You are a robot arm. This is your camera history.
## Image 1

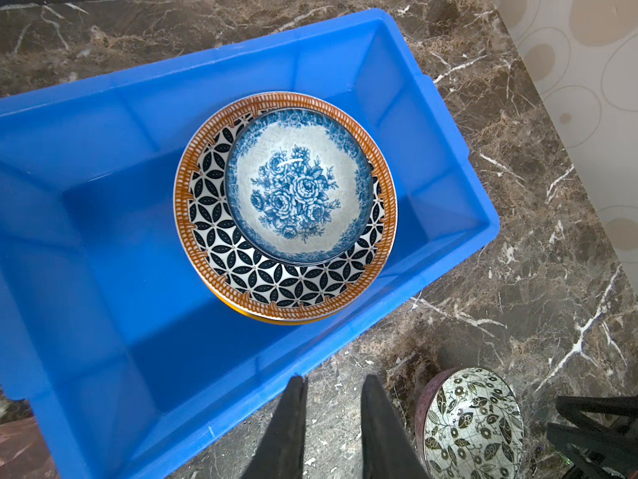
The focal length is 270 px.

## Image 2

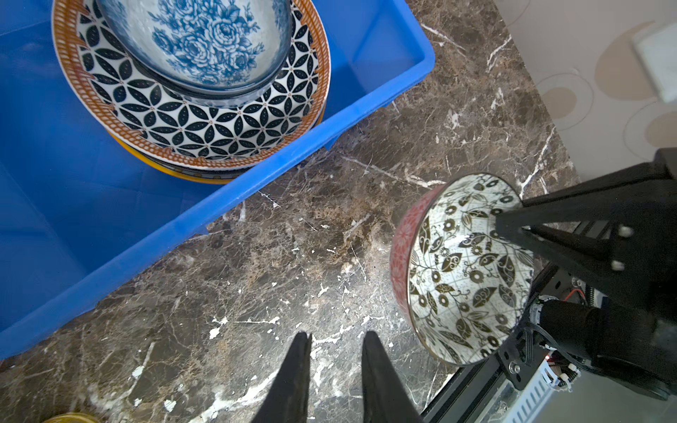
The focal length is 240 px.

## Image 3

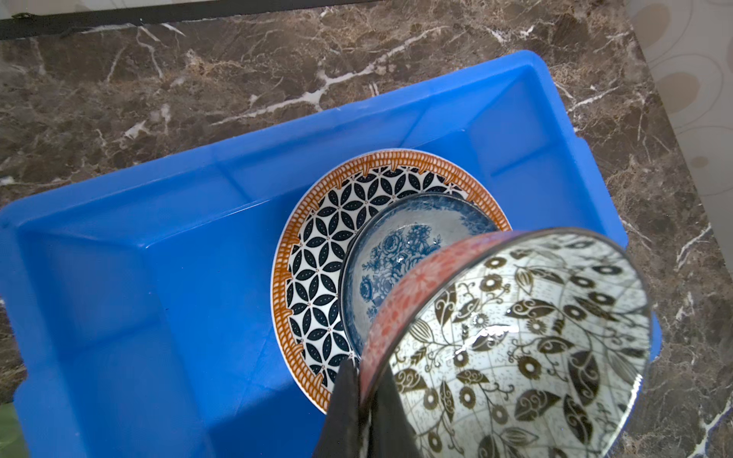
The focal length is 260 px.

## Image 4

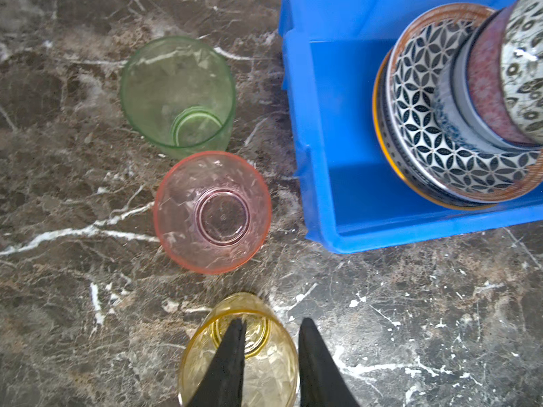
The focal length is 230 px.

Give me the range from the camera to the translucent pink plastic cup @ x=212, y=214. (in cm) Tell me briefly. Estimated at 25.2 cm.
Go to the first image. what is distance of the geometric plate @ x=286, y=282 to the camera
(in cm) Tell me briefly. 25.9 cm or so.
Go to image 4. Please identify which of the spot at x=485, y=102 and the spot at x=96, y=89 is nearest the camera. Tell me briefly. The spot at x=485, y=102 is the nearer one.
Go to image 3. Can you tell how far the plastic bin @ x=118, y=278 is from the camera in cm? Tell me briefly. 17.5 cm or so.
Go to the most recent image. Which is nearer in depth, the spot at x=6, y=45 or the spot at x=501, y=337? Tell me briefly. The spot at x=6, y=45 is closer to the camera.
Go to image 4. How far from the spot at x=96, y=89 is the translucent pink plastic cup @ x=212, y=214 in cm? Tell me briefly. Just about 18.1 cm.
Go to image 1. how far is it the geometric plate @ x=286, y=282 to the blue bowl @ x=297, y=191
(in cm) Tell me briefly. The distance is about 8.2 cm.
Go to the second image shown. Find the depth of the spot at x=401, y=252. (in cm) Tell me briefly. Approximately 15.6 cm.
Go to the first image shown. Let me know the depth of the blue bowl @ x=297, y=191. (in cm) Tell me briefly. 25.5 cm, roughly.
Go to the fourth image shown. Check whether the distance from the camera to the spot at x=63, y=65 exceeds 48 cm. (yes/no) No.
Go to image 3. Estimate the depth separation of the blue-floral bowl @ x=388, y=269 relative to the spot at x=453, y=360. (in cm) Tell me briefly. Looks like 6.0 cm.
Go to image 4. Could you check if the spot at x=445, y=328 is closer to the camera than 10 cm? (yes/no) No.
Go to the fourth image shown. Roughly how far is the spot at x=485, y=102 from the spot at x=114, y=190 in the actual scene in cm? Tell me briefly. Best guess: 35.0 cm.
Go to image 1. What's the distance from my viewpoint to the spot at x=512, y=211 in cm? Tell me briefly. 38.2 cm from the camera.
